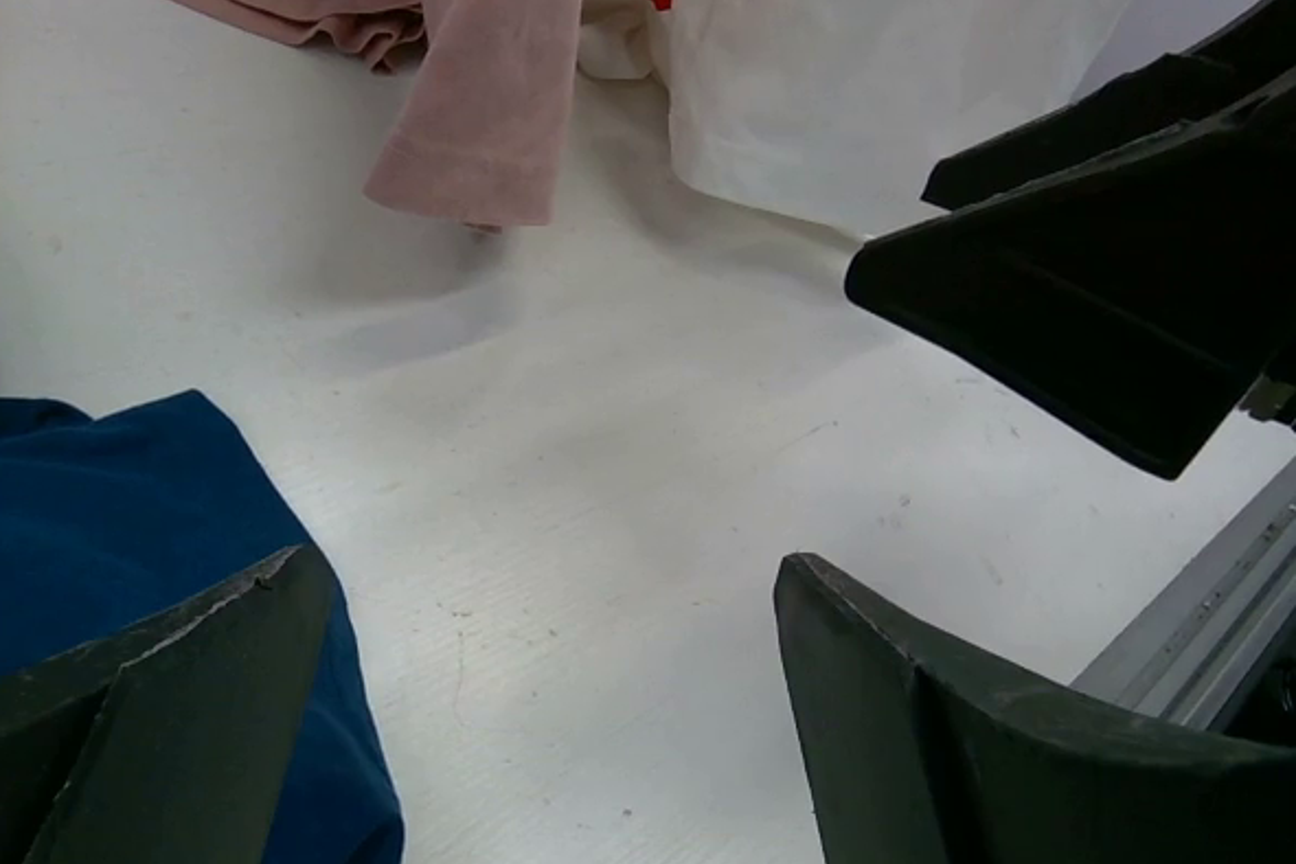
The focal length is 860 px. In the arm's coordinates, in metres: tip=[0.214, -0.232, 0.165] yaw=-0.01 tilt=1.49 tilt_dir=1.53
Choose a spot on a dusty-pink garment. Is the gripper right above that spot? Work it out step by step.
Dusty-pink garment: pixel (470, 156)
Spot straight below the gripper: (392, 777)
Gap right in the image ≈ -0.014 m (measured parallel to the ground, though from here the point appears right of the landing spot)
Gap up in the image ≈ 0.178 m
Image right, in the arm's axes = (cos(yaw), sin(yaw)) = (cos(-0.01), sin(-0.01)) = (1.000, -0.010)
Image up, in the arm's axes = (-sin(yaw), cos(yaw)) = (0.010, 1.000)
Move = gap right × image right + gap up × image up = -0.014 × (1.000, -0.010) + 0.178 × (0.010, 1.000) = (-0.012, 0.178) m
Goal = tip + move = (0.214, -0.232) + (-0.012, 0.178) = (0.202, -0.054) m
Distance to move = √((-0.012)² + 0.178²) = 0.178 m
Lined up (within 0.02 m)? 0.178 ≥ 0.02, so no
